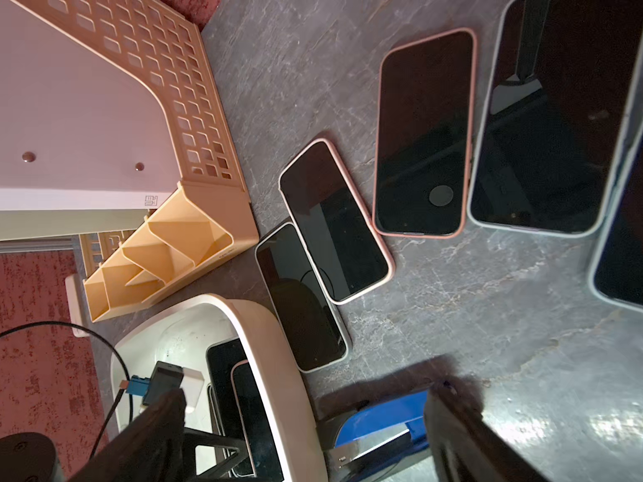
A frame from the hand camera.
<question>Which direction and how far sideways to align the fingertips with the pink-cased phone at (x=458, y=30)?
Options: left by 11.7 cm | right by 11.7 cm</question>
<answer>right by 11.7 cm</answer>
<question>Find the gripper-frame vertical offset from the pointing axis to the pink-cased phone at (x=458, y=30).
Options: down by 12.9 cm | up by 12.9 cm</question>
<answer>up by 12.9 cm</answer>
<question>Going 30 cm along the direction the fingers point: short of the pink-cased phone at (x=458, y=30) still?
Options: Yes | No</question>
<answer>No</answer>
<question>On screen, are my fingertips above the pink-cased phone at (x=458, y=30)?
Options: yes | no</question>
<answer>no</answer>
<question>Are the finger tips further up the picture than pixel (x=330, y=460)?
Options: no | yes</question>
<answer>yes</answer>
